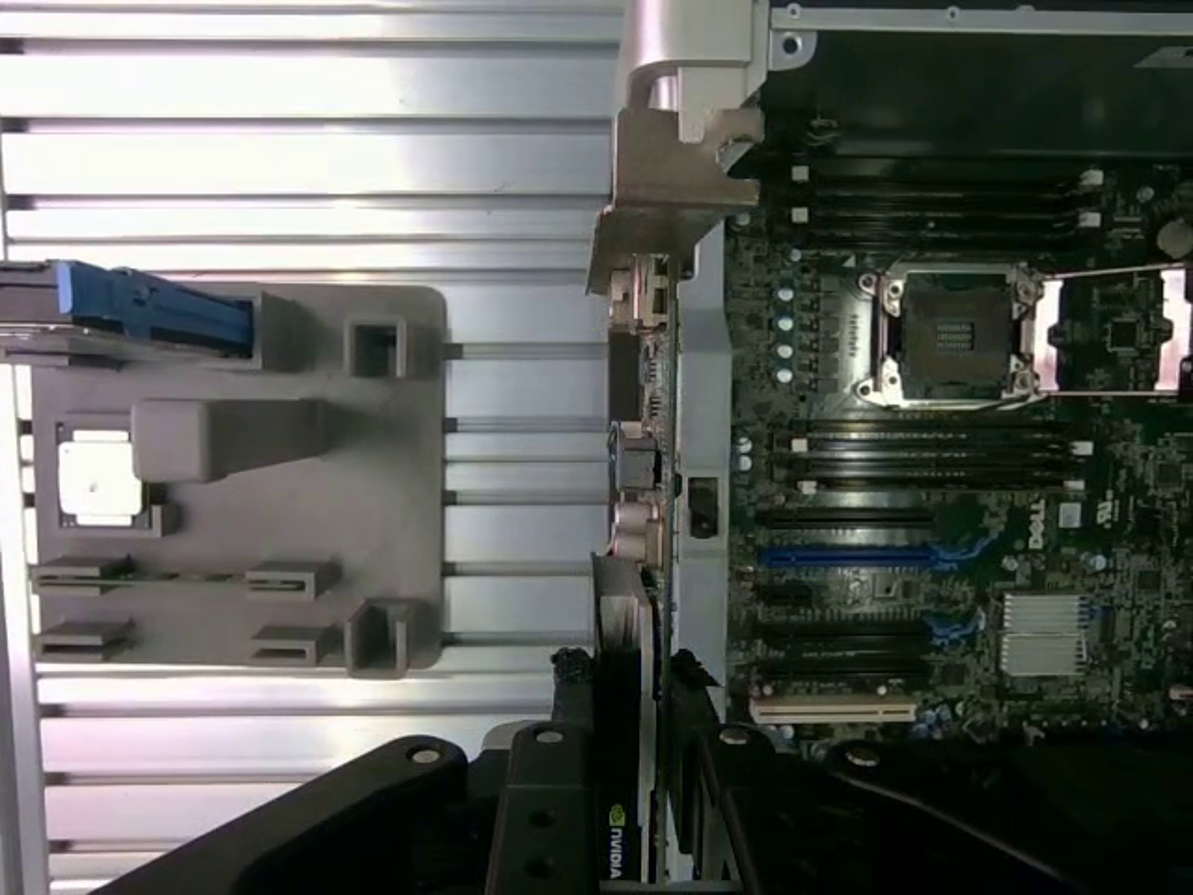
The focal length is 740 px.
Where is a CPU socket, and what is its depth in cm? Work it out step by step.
Pixel: (951, 321)
Opposite edges: (875, 333), (1031, 339)
Size in pixels = sqrt((1031 - 875)^2 + (339 - 333)^2) = 156 px
True size ≈ 8.2 cm
Depth = focal length * true size / size in pixels = 740 * 8.2 / 156 = 38.9 cm
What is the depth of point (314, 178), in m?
0.390
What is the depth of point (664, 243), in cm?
13.5
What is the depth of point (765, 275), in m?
0.378
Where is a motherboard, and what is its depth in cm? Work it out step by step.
Pixel: (962, 523)
Opposite edges: (959, 159), (959, 737)
Size in pixels = 737 - 159 = 578 px
True size ≈ 30.7 cm
Depth = focal length * true size / size in pixels = 740 * 30.7 / 578 = 39.3 cm
